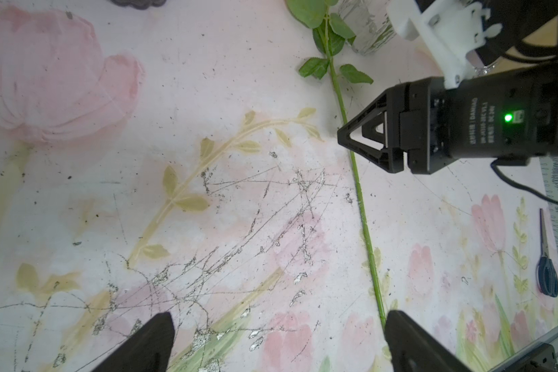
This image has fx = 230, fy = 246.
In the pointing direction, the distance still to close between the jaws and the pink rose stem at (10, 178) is 9 centimeters.
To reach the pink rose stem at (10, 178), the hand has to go left.
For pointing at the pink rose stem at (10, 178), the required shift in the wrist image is up.
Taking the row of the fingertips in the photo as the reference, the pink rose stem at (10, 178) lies above it.
